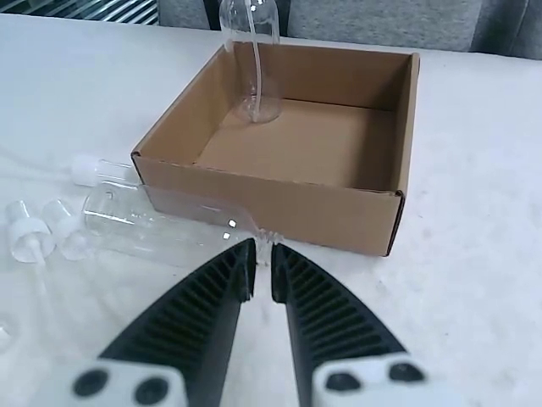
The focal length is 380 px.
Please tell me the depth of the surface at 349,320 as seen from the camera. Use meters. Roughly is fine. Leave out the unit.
0.10
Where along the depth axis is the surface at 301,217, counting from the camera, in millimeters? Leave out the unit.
235
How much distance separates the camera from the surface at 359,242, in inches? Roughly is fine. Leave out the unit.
9
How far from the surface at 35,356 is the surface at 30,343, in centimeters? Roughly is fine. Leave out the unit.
1
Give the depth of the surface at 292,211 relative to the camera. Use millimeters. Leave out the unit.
233
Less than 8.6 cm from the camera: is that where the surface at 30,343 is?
no
